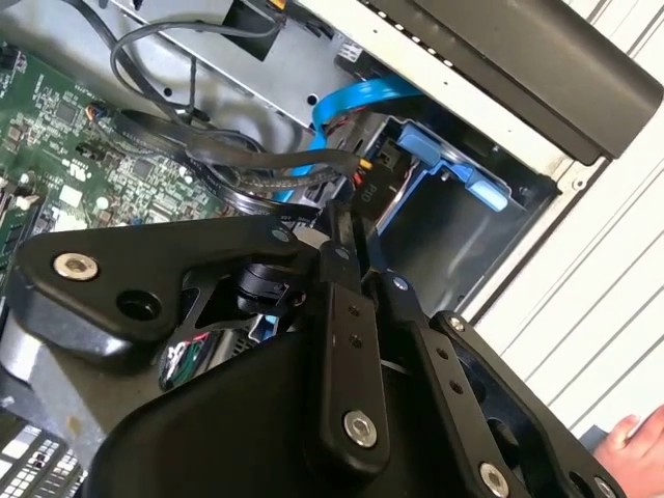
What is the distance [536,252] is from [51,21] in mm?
392

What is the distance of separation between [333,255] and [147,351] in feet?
0.20

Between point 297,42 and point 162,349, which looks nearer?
point 162,349

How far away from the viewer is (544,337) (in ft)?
1.19

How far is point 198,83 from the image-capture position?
280mm

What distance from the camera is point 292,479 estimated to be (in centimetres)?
6.1

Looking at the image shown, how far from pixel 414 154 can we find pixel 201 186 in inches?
7.32

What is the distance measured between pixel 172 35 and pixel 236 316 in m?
0.15

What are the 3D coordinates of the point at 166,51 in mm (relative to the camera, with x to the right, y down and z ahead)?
(-111, -132, 274)

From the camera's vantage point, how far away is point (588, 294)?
349mm

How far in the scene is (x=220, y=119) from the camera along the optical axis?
0.942ft

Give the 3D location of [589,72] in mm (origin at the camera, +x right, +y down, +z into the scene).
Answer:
(86, -58, 135)

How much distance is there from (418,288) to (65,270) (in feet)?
0.58

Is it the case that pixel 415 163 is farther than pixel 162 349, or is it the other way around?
pixel 415 163

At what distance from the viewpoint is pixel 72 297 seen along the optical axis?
0.213 feet

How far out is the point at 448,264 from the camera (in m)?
0.21

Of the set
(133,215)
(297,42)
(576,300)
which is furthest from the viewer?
(576,300)

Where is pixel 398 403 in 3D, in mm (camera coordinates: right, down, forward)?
(14, 32, 84)

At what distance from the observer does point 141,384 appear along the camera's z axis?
68mm

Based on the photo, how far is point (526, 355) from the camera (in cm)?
36.9

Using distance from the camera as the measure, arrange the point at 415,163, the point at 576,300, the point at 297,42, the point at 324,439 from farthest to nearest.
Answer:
the point at 576,300 > the point at 297,42 > the point at 415,163 > the point at 324,439

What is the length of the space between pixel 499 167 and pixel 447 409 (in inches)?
4.41

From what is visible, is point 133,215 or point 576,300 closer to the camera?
point 133,215
